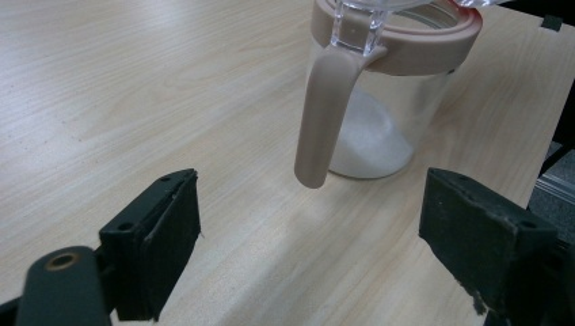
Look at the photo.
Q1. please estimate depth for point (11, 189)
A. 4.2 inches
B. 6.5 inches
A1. B

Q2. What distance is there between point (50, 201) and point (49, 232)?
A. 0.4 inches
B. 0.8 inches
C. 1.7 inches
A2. B

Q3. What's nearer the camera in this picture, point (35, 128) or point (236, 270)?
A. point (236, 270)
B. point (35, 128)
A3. A

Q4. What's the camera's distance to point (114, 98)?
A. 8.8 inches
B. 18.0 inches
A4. A

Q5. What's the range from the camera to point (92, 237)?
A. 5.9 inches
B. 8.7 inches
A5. A

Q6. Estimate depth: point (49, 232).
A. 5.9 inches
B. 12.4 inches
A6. A

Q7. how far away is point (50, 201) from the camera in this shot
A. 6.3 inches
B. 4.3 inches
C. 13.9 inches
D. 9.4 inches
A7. A

